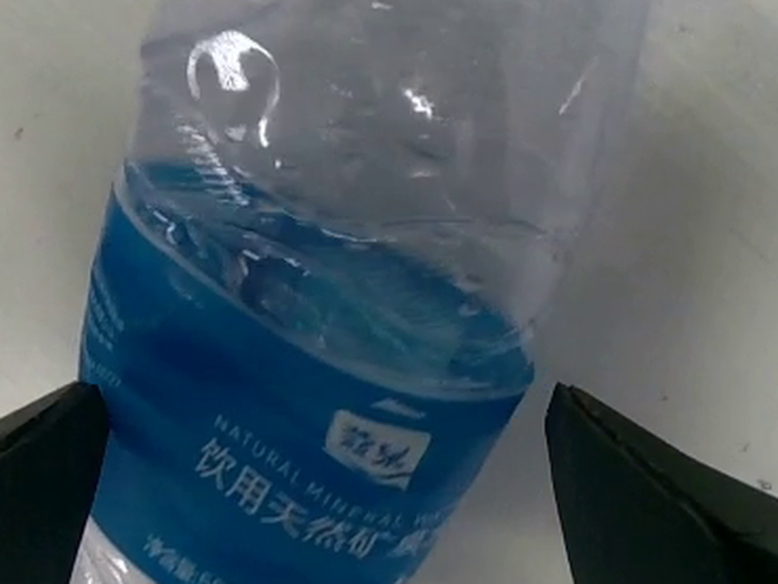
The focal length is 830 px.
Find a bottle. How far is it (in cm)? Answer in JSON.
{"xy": [390, 53], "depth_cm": 14.6}
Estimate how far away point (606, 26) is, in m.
0.14
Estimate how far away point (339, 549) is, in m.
0.14
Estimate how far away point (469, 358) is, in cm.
13.0
